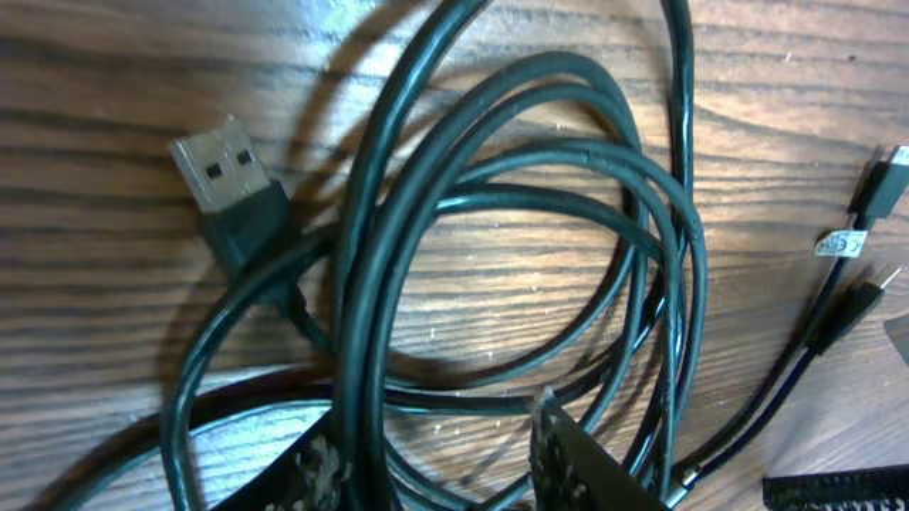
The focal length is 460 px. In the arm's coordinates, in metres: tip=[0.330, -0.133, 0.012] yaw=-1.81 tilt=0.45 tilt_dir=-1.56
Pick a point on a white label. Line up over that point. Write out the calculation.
White label: pixel (841, 244)
Spot straight below the gripper: (411, 361)
Error right in the picture ≈ 0.177 m
Error up in the picture ≈ 0.009 m
Picture right, in the arm's axes = (cos(yaw), sin(yaw)) = (cos(-1.81), sin(-1.81)) = (-0.237, -0.972)
Picture up, in the arm's axes = (-sin(yaw), cos(yaw)) = (0.972, -0.237)
Move = error right * picture right + error up * picture up = 0.177 * (-0.237, -0.972) + 0.009 * (0.972, -0.237) = (-0.033, -0.174) m
New position = tip + move = (0.330, -0.133) + (-0.033, -0.174) = (0.297, -0.307) m
Length of the move = sqrt((-0.033)^2 + (-0.174)^2) = 0.177 m
Already lined up (within 0.02 m)? 0.177 >= 0.02, so no
